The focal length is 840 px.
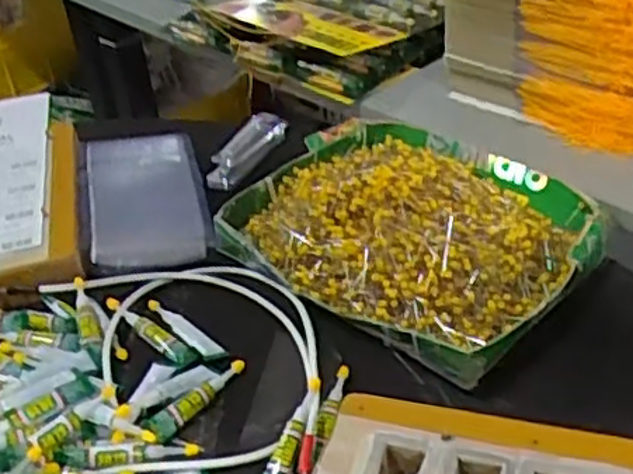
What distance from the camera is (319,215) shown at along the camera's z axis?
670 millimetres

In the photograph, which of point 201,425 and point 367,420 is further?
point 201,425

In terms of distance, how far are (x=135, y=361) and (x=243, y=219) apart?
0.516ft

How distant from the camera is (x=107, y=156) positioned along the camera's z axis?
795 millimetres

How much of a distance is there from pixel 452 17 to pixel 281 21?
8.70 inches

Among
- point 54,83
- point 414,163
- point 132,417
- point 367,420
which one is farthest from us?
point 54,83

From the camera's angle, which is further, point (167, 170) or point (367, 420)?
point (167, 170)

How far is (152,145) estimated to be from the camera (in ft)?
2.660

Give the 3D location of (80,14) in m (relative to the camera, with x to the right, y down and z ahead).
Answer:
(-0.387, -0.365, 1.388)

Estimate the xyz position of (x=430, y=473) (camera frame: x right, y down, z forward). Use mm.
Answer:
(63, 131, 462)

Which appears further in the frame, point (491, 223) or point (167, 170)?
point (167, 170)

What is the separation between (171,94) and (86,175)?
5.246 ft

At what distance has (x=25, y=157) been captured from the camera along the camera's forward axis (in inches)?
31.02

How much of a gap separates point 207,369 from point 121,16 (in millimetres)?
747

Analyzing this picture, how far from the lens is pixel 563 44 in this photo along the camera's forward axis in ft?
2.624

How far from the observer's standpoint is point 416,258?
0.617 metres

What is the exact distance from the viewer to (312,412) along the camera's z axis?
52.9cm

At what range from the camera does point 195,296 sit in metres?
0.659

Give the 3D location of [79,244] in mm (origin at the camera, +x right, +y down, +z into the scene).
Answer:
(-190, 6, 677)

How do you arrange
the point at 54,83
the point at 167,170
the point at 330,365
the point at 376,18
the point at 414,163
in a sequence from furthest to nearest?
the point at 54,83
the point at 376,18
the point at 167,170
the point at 414,163
the point at 330,365

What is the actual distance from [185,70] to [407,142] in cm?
158.2

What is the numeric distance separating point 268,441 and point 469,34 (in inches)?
19.26

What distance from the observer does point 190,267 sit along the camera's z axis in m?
0.688
